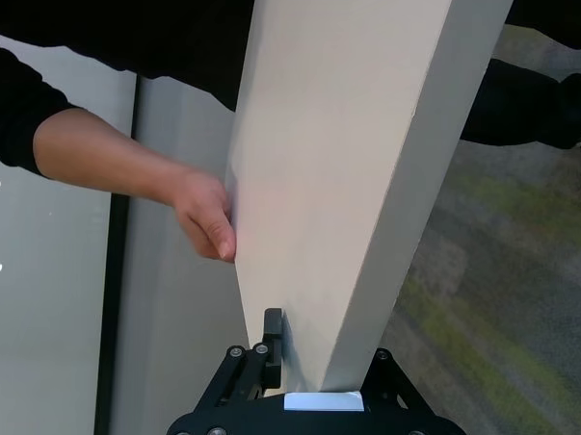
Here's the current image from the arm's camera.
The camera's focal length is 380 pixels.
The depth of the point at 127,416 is 146.5 cm.
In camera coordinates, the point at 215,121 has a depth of 120.4 cm.
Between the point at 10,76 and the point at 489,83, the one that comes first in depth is the point at 10,76.
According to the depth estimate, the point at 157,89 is 112.6 cm from the camera.
